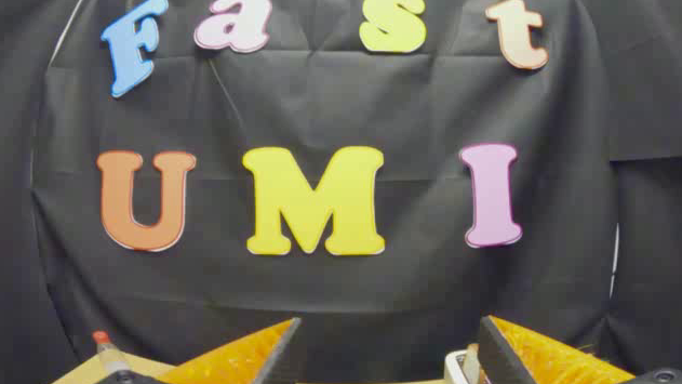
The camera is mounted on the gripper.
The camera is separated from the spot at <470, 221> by 88.4 cm.
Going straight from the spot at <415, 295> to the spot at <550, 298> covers 42.4 cm.
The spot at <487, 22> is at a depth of 90.8 cm.
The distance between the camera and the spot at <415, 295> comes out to 87.5 cm.
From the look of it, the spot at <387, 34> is 89.7 cm from the camera.
